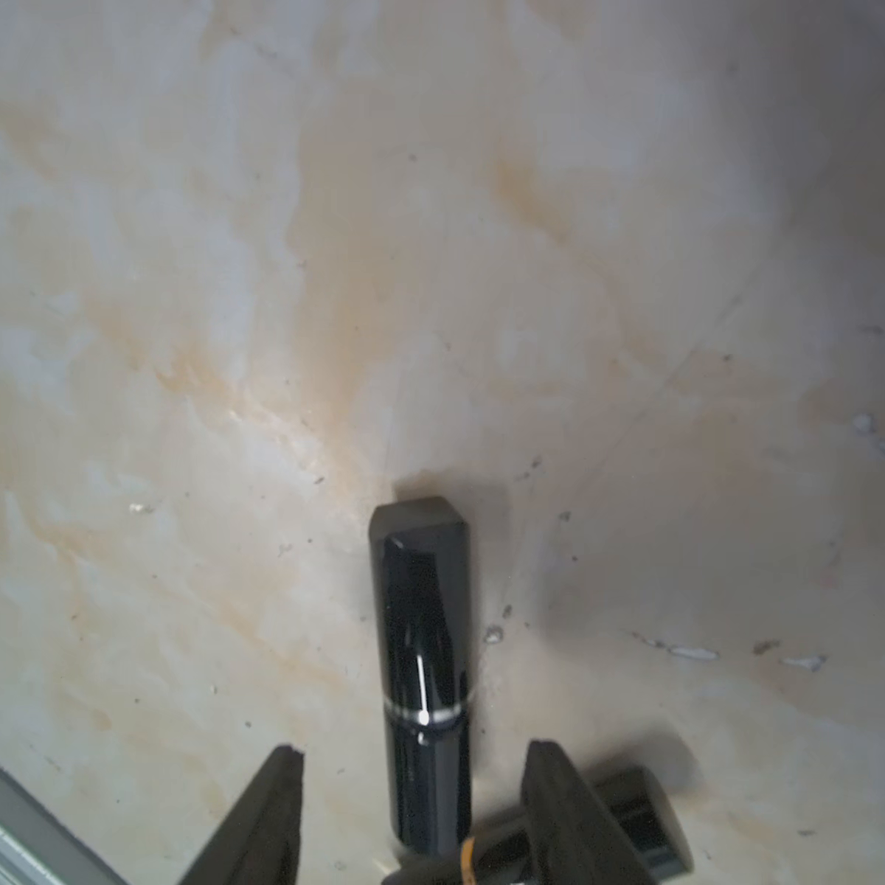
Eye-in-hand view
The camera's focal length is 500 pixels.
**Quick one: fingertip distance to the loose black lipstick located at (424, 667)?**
15 millimetres in a straight line.

